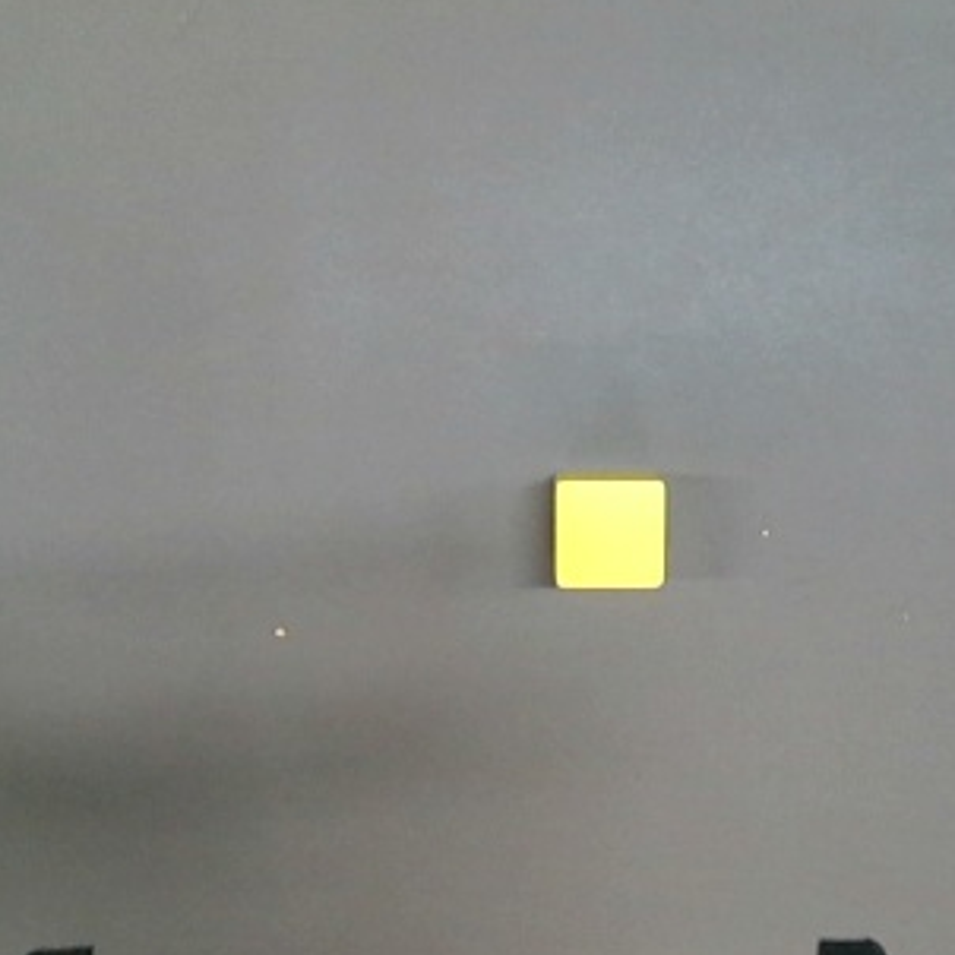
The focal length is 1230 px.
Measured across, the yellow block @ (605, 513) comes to 2 in.
